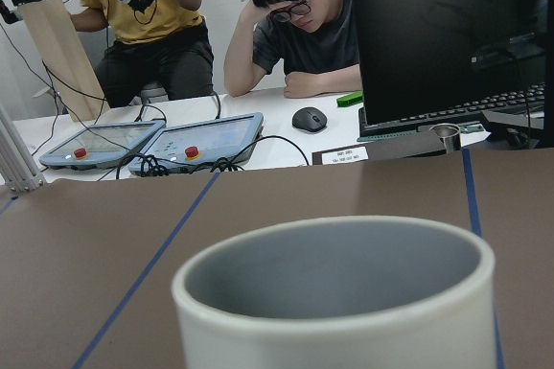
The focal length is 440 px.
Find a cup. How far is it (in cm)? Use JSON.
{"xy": [348, 306], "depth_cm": 15.4}
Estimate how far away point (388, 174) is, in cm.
64.0
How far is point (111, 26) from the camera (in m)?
1.865
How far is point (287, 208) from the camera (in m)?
0.619
